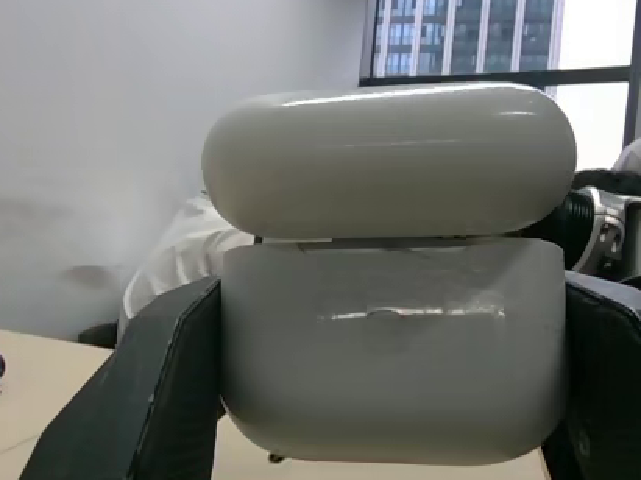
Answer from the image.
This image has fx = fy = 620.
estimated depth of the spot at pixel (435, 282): 3.5 in
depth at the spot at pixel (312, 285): 3.6 in
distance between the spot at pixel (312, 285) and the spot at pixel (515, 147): 1.3 in
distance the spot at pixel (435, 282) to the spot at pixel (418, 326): 0.3 in
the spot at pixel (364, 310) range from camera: 3.5 in
